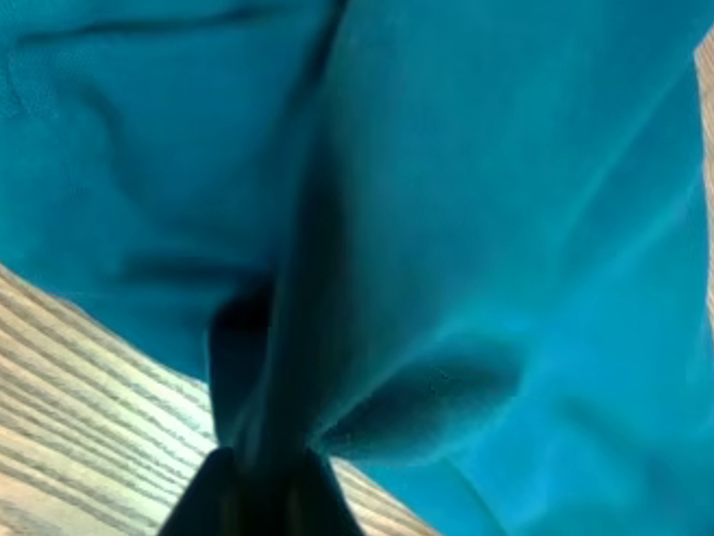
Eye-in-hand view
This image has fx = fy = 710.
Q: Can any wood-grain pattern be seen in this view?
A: Yes, it can.
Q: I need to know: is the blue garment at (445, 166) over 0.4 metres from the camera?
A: No.
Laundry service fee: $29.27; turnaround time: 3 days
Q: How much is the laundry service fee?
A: $29.27
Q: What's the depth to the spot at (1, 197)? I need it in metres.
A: About 0.176 metres.
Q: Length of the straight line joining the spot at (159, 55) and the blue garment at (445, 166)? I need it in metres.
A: About 0.097 metres.
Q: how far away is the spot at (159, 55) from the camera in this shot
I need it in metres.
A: About 0.175 metres.
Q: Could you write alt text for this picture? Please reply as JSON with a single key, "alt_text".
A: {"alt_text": "Close-up of rumpled teal-blue fabric lying on a striped wood-grain surface, with a dark gripper at the bottom edge."}
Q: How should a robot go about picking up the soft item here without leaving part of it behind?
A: Pinch a raised fold firmly and lift slowly so the rest of the fabric follows.
